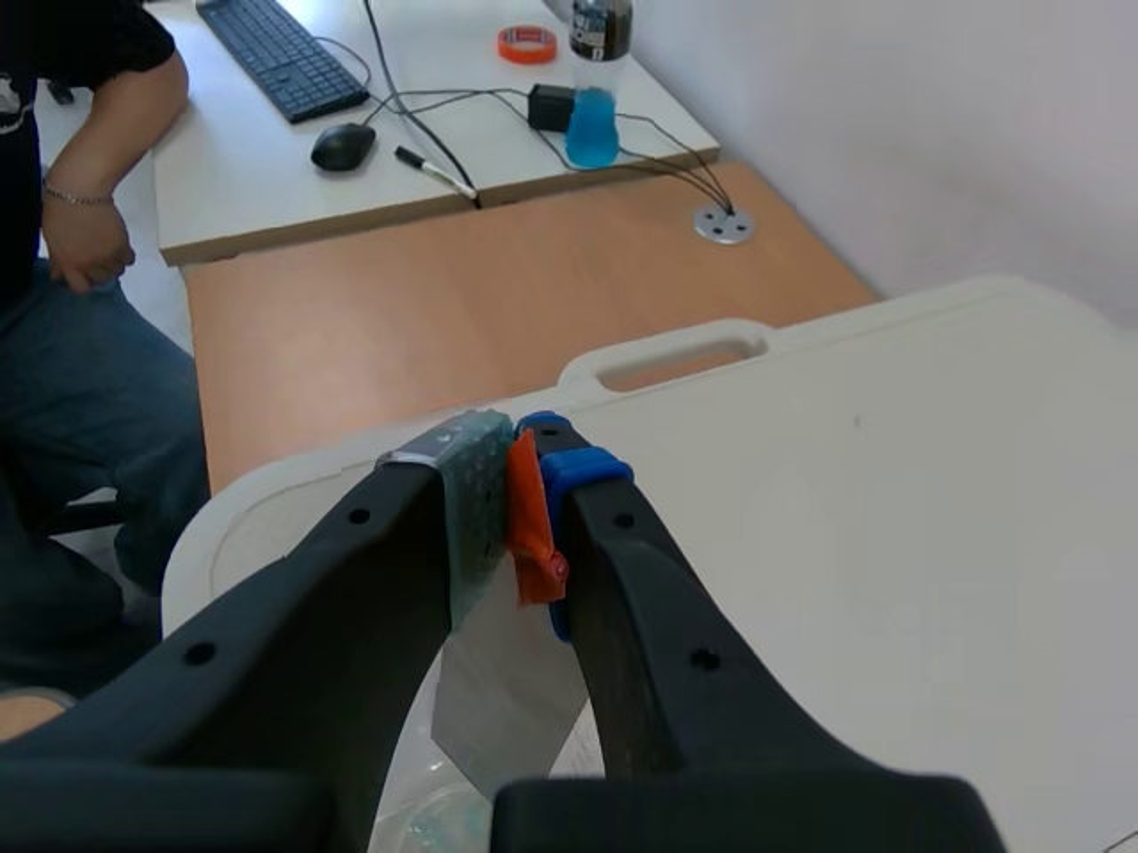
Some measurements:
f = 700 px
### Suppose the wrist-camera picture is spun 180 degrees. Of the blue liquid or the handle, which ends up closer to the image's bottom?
the blue liquid

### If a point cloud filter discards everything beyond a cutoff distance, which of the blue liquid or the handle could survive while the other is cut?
the handle

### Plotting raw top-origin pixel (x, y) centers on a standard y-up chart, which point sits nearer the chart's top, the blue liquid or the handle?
the handle

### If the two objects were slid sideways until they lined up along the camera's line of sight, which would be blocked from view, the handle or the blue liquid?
the blue liquid

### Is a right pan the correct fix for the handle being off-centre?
yes

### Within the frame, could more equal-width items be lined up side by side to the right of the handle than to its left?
no

